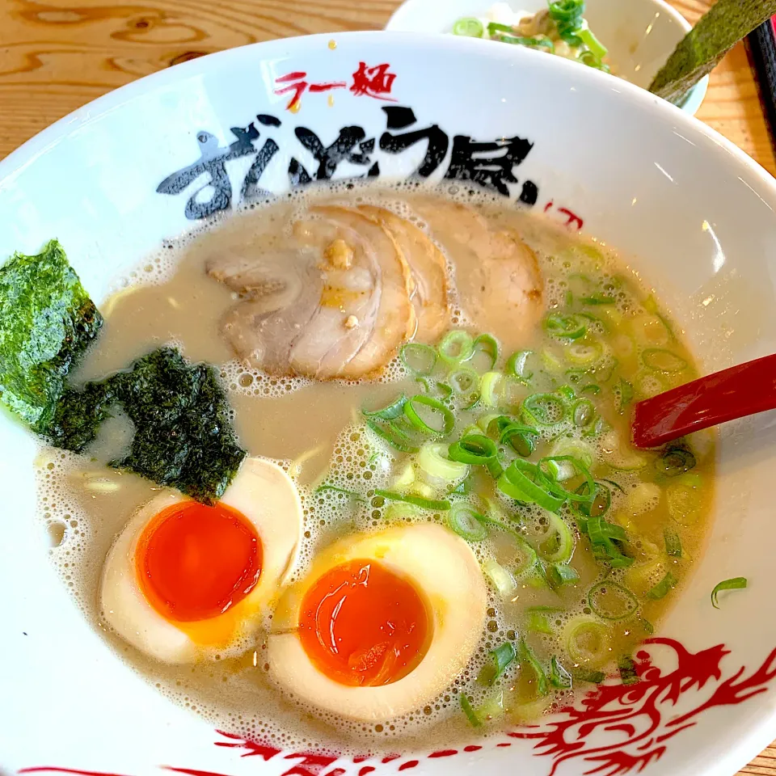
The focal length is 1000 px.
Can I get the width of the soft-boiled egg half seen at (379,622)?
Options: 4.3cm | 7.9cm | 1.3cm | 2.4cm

4.3cm

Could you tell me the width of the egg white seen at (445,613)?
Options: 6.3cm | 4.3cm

4.3cm

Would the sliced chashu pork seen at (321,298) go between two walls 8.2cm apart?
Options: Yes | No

Yes

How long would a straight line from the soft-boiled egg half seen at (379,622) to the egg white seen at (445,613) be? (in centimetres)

1.6cm

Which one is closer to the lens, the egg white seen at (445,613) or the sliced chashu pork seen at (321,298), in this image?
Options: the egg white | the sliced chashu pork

the egg white

